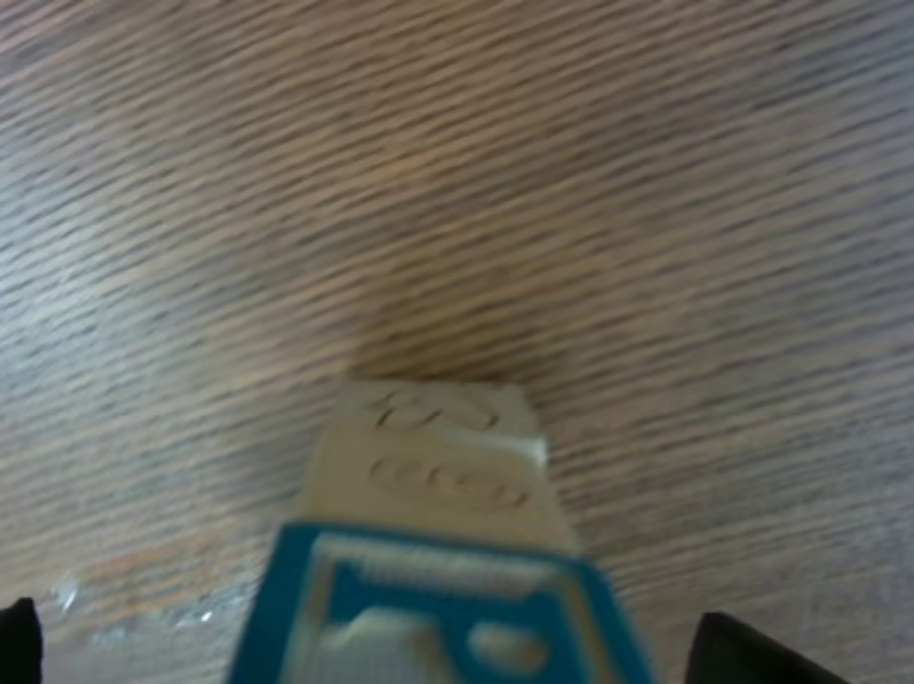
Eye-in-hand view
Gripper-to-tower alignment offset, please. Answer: right 0.006 m, up 0.032 m
